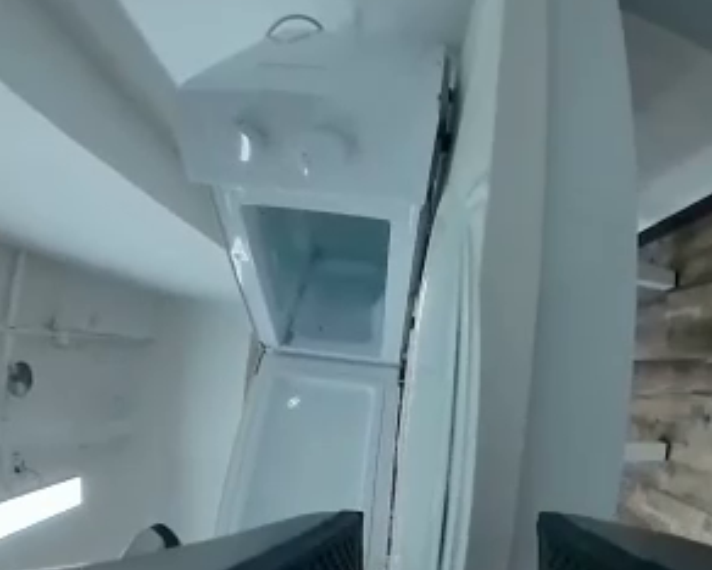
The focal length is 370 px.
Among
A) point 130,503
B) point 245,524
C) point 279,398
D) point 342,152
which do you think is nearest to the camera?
point 342,152

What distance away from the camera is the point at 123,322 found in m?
3.030

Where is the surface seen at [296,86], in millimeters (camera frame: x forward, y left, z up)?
(313, 56, 170)

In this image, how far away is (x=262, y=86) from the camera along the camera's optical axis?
314 mm

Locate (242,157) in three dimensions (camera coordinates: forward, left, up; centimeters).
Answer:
(35.2, 10.8, 11.9)

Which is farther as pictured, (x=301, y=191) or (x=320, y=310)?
(x=320, y=310)

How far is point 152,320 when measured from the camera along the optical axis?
3.434 meters

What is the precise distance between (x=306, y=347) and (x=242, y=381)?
299.4 centimetres

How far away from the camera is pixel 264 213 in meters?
0.472

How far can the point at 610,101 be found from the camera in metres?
0.142

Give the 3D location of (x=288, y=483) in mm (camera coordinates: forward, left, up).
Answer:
(504, 110, -284)

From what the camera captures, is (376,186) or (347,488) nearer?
(376,186)

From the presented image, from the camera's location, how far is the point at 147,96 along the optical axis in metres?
0.799

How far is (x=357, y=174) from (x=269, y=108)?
0.311 feet

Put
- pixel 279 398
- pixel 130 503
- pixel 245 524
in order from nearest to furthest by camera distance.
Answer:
1. pixel 245 524
2. pixel 279 398
3. pixel 130 503

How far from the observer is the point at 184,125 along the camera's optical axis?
340 millimetres

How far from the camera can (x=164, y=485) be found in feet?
10.612

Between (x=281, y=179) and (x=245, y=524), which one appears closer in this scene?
(x=281, y=179)

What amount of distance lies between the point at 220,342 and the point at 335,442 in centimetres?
317.1

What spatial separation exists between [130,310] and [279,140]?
3.381 meters

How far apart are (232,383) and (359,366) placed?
3.079m

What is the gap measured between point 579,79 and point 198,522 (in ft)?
13.621

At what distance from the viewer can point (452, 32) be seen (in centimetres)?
47.9
